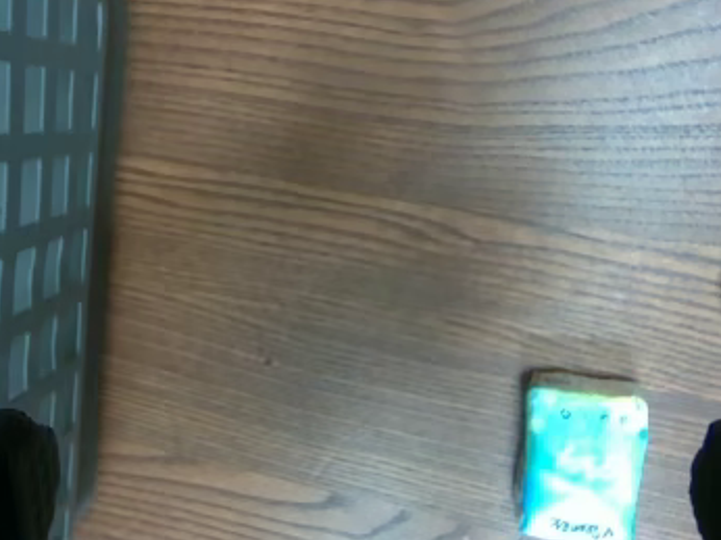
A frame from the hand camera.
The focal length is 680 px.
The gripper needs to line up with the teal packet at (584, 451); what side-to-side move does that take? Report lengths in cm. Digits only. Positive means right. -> 9.9
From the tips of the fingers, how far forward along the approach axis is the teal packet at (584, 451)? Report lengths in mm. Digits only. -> 157
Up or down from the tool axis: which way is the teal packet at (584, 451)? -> down
